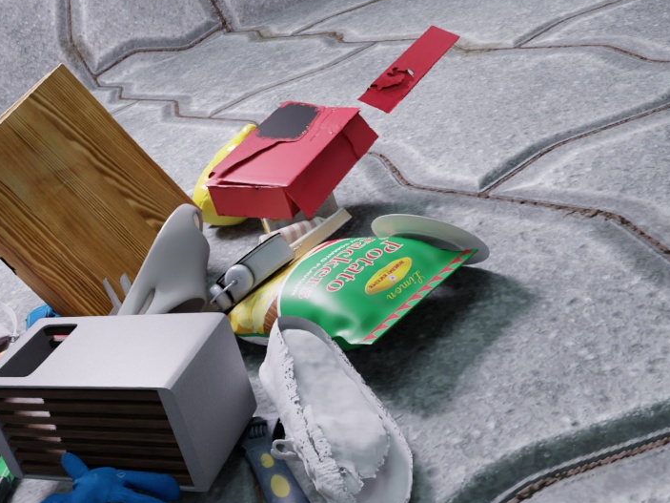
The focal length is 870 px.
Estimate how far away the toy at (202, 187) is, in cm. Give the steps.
Edges: (245, 125), (234, 225)
Real size parallel to the image plane ≈ 15.4 cm
Size in the image = √((245 - 234)² + (225 - 125)²) = 101 px
Depth = focal length · real size / size in the image = 870 · 15.4 / 101 = 132.7 cm
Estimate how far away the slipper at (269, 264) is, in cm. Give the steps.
Edges: (210, 307), (344, 209)
Real size parallel to the image plane ≈ 21.3 cm
Size in the image = √((344 - 210)² + (307 - 209)²) = 166 px
Depth = focal length · real size / size in the image = 870 · 21.3 / 166 = 111.6 cm
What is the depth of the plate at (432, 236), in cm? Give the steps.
Edges: (374, 219), (489, 255)
Real size parallel to the image plane ≈ 13.6 cm
Size in the image = √((489 - 374)² + (255 - 219)²) = 121 px
Depth = focal length · real size / size in the image = 870 · 13.6 / 121 = 97.8 cm
